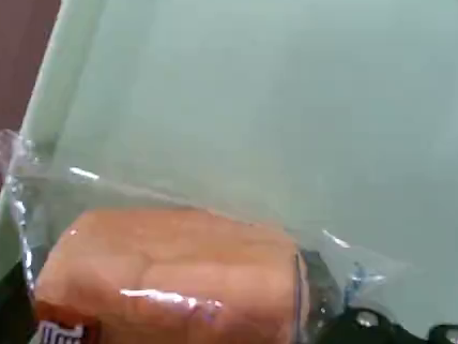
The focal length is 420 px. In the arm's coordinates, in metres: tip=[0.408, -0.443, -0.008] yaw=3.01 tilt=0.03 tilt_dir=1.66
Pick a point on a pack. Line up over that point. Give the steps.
Pack: at (166, 286)
Where the gripper would land: (177, 255)
Offset right in the image ≈ 0.000 m
Offset up in the image ≈ 0.017 m (measured in the arm's xy plane; from this camera angle, the point appears below the landing spot)
Image right, in the arm's axes = (cos(yaw), sin(yaw)) = (cos(3.01), sin(3.01)) = (-0.991, 0.131)
Image up, in the arm's axes = (-sin(yaw), cos(yaw)) = (-0.131, -0.991)
Move = offset right · image right + offset up · image up = 0.000 · (-0.991, 0.131) + 0.017 · (-0.131, -0.991) = (-0.002, -0.017) m
Goal = tip + move = (0.408, -0.443) + (-0.002, -0.017) = (0.406, -0.460) m
Length of the move = √((-0.002)² + (-0.017)²) = 0.017 m
Lined up before the move (within 0.02 m)? 0.017 < 0.02, so yes
